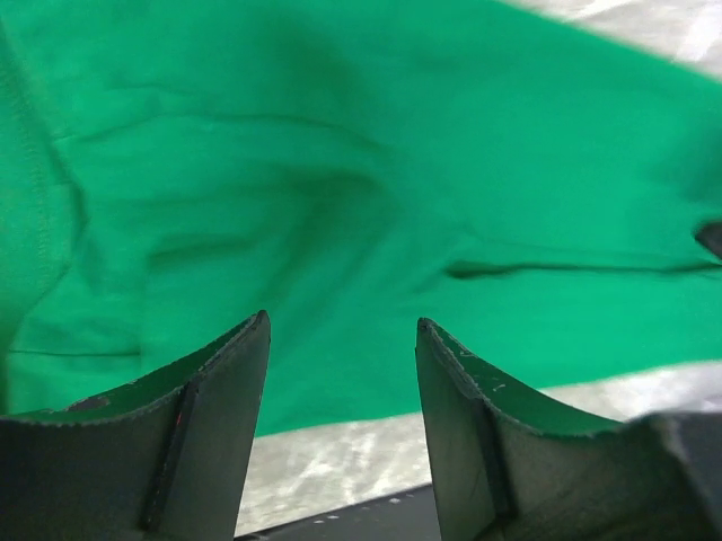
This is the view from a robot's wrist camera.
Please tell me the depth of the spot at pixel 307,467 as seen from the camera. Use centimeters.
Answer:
29.8 centimeters.
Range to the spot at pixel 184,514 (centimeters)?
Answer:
8.0 centimeters.
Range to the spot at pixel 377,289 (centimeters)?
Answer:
24.4 centimeters.
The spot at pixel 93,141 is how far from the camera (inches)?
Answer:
6.4 inches.
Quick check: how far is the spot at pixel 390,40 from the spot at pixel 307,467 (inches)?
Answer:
10.3 inches.
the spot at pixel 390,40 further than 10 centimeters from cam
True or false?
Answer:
True.
